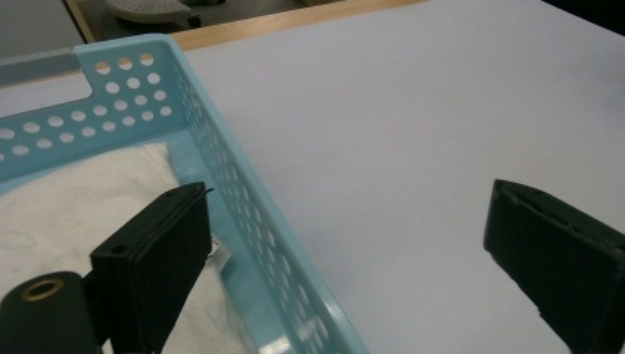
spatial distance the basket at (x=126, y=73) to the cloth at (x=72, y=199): 0.105 m
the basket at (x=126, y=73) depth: 0.239 m
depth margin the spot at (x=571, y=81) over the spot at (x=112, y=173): 0.176 m
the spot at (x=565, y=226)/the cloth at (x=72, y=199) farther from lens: the cloth at (x=72, y=199)
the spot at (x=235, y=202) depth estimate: 0.203 m
